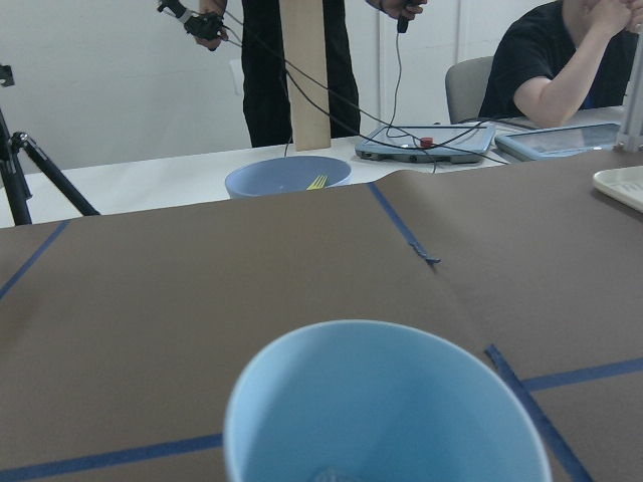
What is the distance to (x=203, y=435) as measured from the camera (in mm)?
273

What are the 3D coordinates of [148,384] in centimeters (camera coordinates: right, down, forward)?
(-11.8, 9.5, 31.6)

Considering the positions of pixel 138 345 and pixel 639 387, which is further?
pixel 138 345

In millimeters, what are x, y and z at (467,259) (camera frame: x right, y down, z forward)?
(134, 15, 431)

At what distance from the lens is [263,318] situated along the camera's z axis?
37.3 centimetres

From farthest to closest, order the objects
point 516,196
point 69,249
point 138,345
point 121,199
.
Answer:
point 121,199 → point 516,196 → point 69,249 → point 138,345

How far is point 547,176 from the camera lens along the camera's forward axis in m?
0.606

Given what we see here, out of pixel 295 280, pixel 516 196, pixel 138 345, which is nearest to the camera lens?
pixel 138 345

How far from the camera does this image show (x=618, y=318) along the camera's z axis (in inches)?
13.27

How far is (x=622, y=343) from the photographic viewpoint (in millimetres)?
313

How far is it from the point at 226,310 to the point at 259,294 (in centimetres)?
3.3

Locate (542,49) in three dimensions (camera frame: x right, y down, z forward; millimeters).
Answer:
(590, -521, 1251)

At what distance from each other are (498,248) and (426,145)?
1.991ft

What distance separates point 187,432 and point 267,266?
198 millimetres

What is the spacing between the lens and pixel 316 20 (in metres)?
1.080

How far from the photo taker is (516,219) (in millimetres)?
500

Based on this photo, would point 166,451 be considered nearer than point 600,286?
Yes

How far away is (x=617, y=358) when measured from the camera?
301 mm

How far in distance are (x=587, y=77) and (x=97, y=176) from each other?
1.212 m

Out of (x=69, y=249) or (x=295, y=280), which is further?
(x=69, y=249)

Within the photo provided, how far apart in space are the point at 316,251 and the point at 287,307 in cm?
10.0

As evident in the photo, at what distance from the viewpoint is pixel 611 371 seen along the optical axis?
0.293 metres

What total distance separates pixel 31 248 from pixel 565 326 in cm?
54.5
